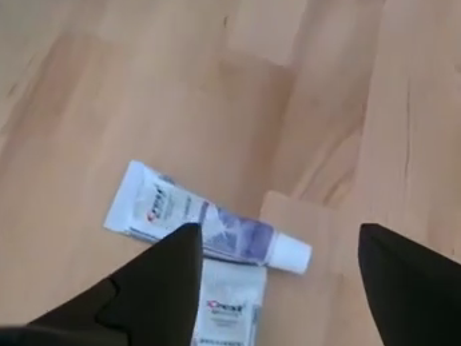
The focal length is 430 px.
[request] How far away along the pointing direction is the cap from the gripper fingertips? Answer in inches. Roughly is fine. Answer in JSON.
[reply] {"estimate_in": 3}
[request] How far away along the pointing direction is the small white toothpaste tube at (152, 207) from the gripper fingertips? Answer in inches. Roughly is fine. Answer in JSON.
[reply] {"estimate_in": 4}
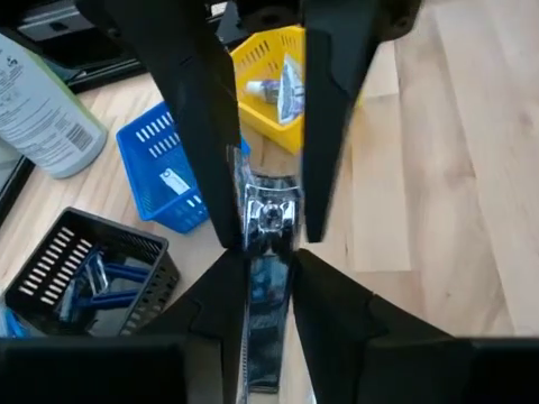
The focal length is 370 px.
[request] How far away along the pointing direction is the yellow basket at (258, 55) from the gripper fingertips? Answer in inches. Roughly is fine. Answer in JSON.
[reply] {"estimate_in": 14}
